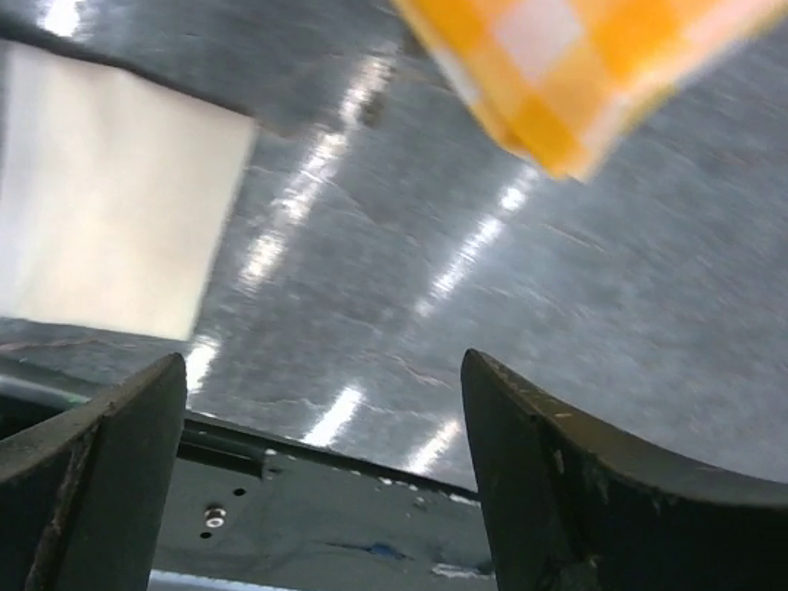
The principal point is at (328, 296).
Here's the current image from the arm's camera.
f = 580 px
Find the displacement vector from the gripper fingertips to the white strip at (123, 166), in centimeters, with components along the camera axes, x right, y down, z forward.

[-6.6, -6.1, 3.8]

